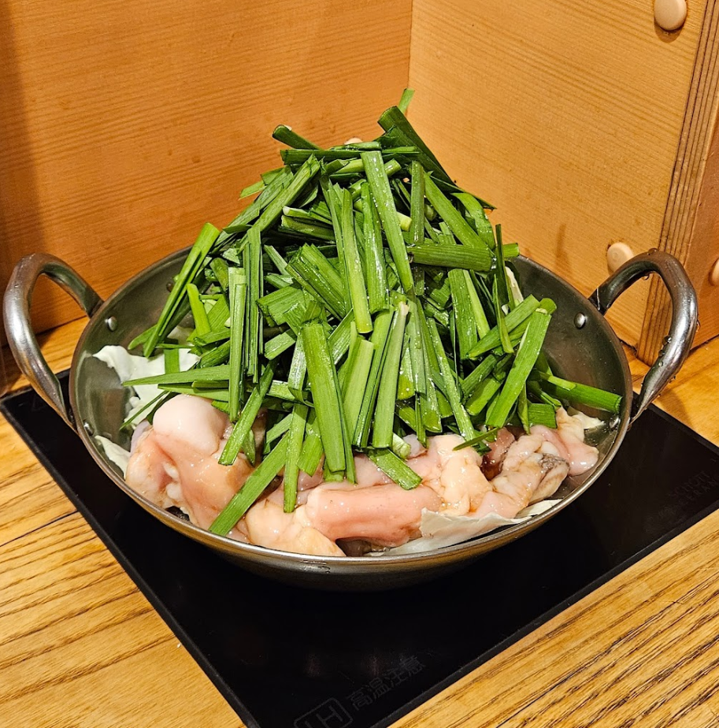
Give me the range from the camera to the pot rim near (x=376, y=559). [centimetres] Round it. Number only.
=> 47
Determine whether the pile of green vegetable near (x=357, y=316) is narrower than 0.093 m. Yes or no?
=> No.
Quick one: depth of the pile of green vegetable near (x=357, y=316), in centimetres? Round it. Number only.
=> 53
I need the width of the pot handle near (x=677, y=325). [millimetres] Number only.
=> 42
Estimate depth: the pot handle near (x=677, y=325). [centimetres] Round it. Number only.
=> 55
